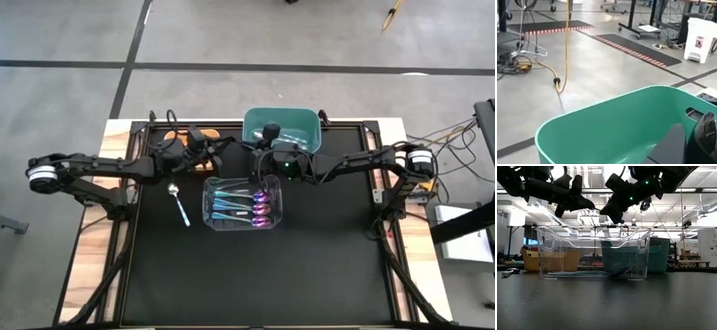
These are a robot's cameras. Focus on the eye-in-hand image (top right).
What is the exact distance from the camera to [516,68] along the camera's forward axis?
2754 mm

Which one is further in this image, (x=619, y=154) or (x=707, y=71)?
(x=707, y=71)

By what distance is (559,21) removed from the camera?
176.40 inches

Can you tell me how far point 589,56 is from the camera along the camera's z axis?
339.4 cm

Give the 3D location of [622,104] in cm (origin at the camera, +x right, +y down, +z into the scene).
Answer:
(2.7, 3.7, 42.0)

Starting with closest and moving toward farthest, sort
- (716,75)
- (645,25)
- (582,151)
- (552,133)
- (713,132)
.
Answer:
1. (713,132)
2. (552,133)
3. (582,151)
4. (716,75)
5. (645,25)

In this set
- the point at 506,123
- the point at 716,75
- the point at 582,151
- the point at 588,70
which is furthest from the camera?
the point at 716,75

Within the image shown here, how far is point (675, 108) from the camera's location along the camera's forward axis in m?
0.47

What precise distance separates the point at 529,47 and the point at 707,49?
2.32 metres

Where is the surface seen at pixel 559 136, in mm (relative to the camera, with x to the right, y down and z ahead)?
(-56, 68, 340)

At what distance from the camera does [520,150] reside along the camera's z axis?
1705mm

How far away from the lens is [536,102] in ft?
7.42

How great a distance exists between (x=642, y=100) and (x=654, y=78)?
8.504 ft

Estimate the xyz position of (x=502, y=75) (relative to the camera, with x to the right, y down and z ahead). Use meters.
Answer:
(-0.927, -0.051, 2.630)

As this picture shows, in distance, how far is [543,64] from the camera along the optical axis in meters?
2.98

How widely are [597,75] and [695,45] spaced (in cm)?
160.8

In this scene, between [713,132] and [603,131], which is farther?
[603,131]

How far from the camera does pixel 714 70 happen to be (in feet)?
11.28

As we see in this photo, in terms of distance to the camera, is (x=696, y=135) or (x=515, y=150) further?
(x=515, y=150)

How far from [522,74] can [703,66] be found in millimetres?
2319

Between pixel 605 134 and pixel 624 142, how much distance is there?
5.7 cm

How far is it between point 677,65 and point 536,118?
6.772 feet

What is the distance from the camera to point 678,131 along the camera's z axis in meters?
0.09
